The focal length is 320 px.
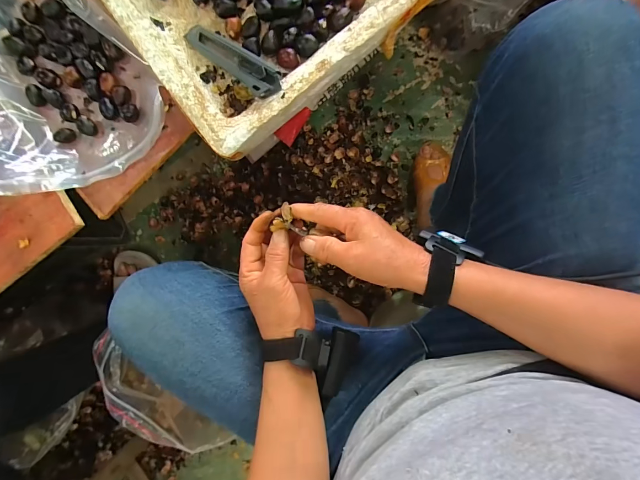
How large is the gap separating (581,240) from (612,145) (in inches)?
3.21

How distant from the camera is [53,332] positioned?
76.1 cm

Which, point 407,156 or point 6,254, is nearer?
point 6,254

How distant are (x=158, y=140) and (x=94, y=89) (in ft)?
0.344

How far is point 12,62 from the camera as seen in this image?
423 millimetres

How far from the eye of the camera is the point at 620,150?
26.4 cm

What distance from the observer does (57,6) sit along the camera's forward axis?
417 millimetres

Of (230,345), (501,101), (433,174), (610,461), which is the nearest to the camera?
(610,461)

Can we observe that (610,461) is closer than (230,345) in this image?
Yes

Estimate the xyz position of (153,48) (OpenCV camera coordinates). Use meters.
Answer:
(-0.189, -0.216, 0.367)

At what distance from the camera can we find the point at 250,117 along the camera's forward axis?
0.351 metres

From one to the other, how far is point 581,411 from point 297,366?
0.221 m

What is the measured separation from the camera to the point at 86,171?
1.384ft

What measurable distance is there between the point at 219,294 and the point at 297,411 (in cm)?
16.0

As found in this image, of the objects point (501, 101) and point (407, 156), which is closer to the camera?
point (501, 101)

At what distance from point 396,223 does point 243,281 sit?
468 millimetres

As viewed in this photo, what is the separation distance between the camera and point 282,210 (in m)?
0.334

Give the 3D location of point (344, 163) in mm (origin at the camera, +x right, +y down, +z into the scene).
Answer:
(55, -172, 723)

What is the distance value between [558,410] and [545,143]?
21.5cm

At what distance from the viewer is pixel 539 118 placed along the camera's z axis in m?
0.282

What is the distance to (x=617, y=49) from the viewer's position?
253 millimetres

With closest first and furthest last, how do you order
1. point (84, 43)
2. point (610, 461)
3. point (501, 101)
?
point (610, 461)
point (501, 101)
point (84, 43)

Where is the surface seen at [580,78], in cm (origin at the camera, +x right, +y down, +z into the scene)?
(21.0, -13.0, 26.1)
